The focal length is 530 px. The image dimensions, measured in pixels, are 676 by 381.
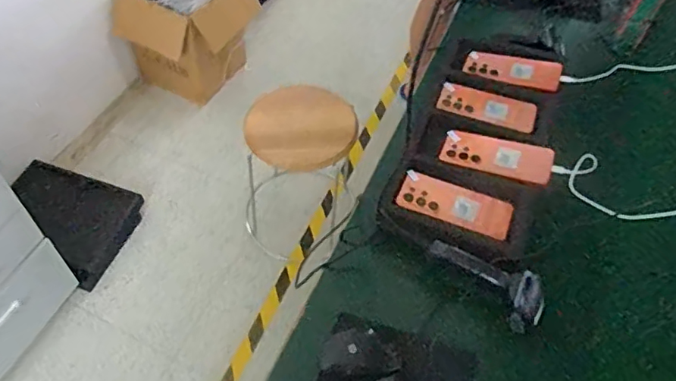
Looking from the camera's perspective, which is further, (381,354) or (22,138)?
(22,138)

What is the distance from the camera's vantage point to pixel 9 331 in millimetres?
1230

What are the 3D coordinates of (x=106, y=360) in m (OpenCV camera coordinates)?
(-0.604, 0.441, 1.348)

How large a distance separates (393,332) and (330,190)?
97.7 centimetres

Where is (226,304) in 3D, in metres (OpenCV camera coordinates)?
(-0.312, 0.318, 1.467)

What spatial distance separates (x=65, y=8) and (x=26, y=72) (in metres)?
0.284

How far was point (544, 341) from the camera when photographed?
2.355ft

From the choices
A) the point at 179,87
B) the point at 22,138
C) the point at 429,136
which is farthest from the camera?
the point at 179,87

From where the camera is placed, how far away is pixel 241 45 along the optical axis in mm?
2002

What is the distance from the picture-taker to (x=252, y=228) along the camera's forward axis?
160.3 cm

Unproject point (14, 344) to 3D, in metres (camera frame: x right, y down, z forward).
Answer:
(-0.800, 0.382, 1.260)

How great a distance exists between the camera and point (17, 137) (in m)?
1.567

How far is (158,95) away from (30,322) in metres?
0.881

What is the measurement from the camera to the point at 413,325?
0.742 m

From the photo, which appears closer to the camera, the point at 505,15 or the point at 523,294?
the point at 523,294

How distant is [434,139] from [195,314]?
0.889 m

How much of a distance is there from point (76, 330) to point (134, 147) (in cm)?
66.1

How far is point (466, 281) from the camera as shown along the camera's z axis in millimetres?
755

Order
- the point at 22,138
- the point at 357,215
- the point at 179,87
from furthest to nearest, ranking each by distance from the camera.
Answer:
1. the point at 179,87
2. the point at 22,138
3. the point at 357,215

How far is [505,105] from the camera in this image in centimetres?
96.3

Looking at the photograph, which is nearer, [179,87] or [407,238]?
[407,238]

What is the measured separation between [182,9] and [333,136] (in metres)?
0.722

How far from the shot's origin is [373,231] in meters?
0.805
